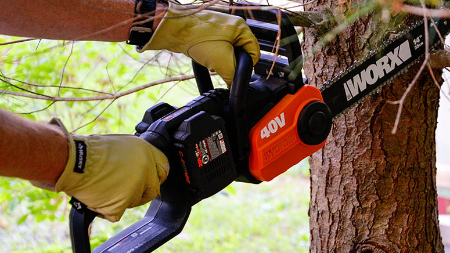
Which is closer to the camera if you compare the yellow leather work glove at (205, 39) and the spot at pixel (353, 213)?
yellow leather work glove at (205, 39)
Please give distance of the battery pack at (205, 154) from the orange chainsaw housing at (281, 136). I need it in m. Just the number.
0.16
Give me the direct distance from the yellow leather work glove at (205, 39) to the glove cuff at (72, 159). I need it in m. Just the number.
0.32
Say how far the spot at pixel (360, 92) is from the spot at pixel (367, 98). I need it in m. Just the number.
0.06
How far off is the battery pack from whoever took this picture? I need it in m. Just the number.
1.50
